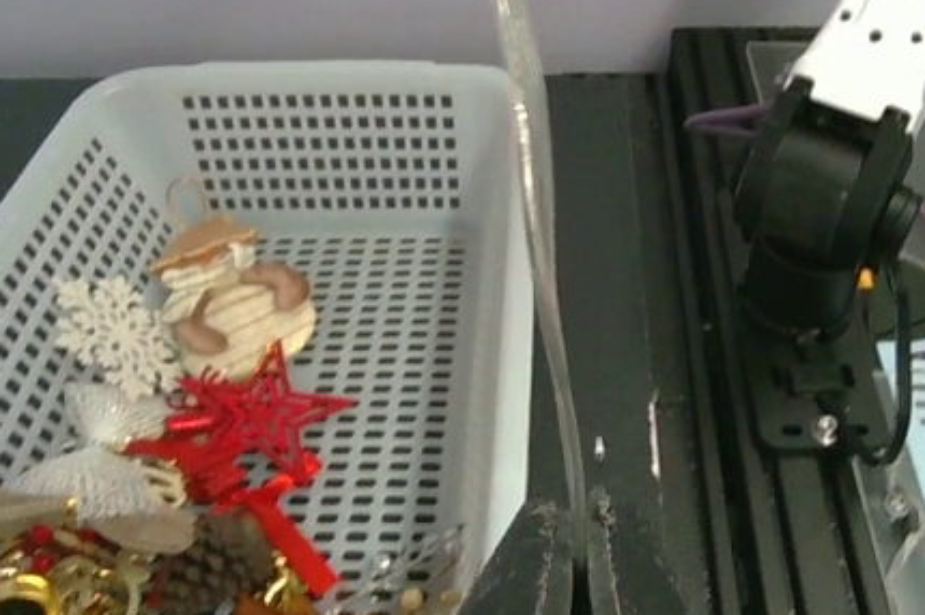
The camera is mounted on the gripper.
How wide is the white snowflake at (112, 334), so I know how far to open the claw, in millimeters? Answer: Roughly 76 mm.
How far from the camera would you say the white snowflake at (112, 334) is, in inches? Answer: The camera is 17.2 in from the white snowflake at (112, 334).
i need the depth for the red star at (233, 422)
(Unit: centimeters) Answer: Depth: 42.9 cm.
